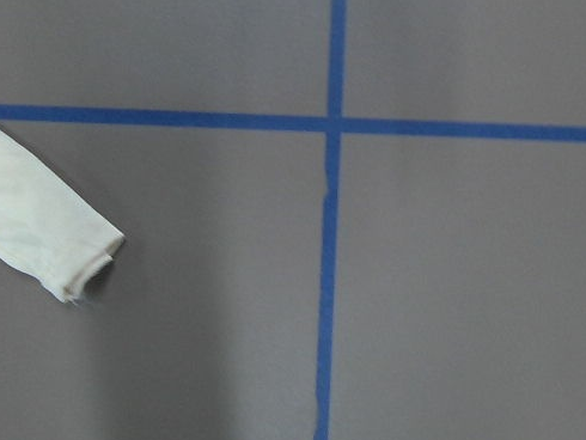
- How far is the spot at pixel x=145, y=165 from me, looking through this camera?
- 364 mm.
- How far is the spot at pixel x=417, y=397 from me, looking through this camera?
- 367 mm.
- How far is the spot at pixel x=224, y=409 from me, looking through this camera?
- 368 mm.
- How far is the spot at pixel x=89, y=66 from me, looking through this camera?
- 361 mm.
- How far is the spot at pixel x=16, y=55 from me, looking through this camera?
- 362 mm.
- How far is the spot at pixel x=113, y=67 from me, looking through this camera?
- 361 mm.
